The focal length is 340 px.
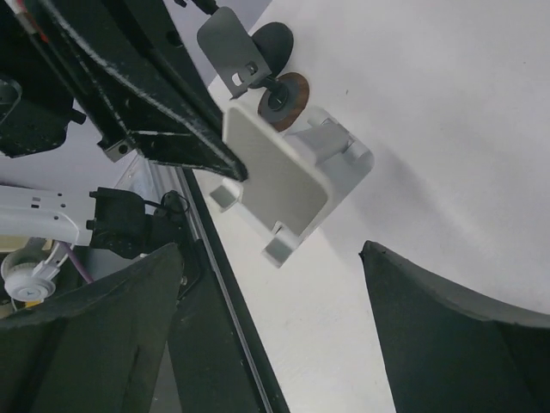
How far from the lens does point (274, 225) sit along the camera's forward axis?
8.05 inches

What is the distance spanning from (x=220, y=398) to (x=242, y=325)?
0.093 metres

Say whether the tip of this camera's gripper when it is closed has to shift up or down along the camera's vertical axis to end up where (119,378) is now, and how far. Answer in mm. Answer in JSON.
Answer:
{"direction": "down", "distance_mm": 28}

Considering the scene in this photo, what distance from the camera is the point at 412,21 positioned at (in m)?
0.382

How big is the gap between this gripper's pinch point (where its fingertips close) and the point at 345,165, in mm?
106

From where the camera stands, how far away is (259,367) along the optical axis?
39.4 centimetres

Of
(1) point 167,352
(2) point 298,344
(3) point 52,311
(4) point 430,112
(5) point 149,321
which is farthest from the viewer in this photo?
(1) point 167,352

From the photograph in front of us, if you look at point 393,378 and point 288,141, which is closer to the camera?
point 393,378

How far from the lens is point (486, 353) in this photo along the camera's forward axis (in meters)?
0.062

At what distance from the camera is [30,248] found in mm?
813

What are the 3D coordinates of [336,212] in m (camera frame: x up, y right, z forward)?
(-0.002, 0.068, 0.380)

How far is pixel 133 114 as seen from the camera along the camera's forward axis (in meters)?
0.195

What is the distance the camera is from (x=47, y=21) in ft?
0.521

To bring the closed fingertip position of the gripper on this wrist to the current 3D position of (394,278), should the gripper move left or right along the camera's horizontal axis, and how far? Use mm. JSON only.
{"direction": "right", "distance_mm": 41}

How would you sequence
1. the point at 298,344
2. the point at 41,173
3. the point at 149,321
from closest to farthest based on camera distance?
the point at 149,321 < the point at 298,344 < the point at 41,173

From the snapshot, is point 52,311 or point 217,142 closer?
point 52,311

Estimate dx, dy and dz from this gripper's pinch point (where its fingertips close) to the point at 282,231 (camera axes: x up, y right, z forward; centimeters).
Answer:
(0.6, 0.5, 5.2)

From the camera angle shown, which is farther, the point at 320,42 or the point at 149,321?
the point at 320,42

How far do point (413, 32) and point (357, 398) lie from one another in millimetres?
392

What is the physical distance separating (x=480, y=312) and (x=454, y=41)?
1.187ft

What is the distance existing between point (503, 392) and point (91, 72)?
0.207 m

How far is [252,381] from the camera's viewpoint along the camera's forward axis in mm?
392

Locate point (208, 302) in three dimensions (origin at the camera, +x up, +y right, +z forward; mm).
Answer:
(-130, -97, 479)

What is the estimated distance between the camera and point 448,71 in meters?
0.338

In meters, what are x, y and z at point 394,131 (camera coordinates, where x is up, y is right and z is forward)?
(0.086, 0.128, 0.360)

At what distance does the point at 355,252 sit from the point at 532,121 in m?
0.191

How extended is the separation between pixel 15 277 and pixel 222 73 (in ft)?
2.253
